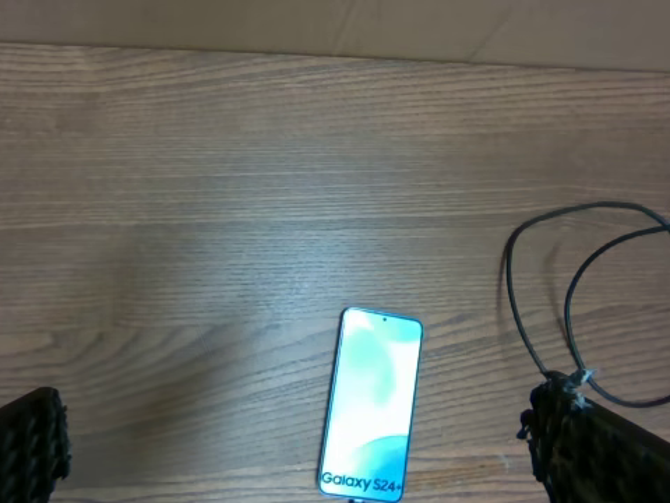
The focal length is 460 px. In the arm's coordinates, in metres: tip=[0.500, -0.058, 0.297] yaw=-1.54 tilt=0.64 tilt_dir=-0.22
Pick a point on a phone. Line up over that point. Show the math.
Phone: pixel (363, 461)
Spot straight below the gripper: (220, 349)
Offset right in the image ~ 0.123 m
Offset up in the image ~ -0.094 m
Image right, in the arm's axes = (cos(yaw), sin(yaw)) = (cos(-1.54), sin(-1.54)) = (0.031, -1.000)
Image up, in the arm's axes = (-sin(yaw), cos(yaw)) = (1.000, 0.031)
Move = offset right * image right + offset up * image up = 0.123 * (0.031, -1.000) + (-0.094) * (1.000, 0.031) = (-0.090, -0.126) m
New position = tip + move = (0.500, -0.058) + (-0.090, -0.126) = (0.410, -0.184) m
Distance to move = sqrt((-0.090)**2 + (-0.126)**2) = 0.155 m
Lined up already (within 0.02 m)? 0.155 >= 0.02, so no
